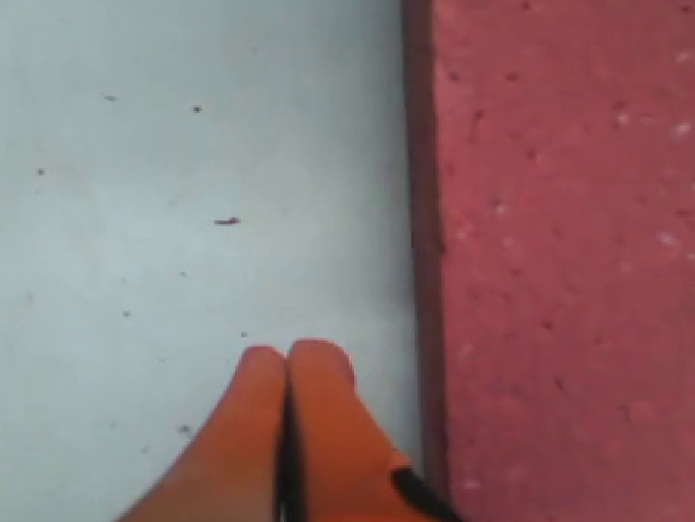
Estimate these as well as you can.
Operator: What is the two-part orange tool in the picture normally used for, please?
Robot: Grasping and holding objects
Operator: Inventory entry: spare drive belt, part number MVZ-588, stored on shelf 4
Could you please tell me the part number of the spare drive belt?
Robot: MVZ-588
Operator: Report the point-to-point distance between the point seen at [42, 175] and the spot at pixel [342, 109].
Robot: Approximately 6.4 cm.
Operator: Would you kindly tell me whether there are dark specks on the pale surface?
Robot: Yes, there are several dark specks on the pale surface.
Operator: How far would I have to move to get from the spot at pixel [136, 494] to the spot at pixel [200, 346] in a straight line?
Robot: Around 4.1 cm, point to point.
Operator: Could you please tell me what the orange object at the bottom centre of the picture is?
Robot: A pair of gripper fingers
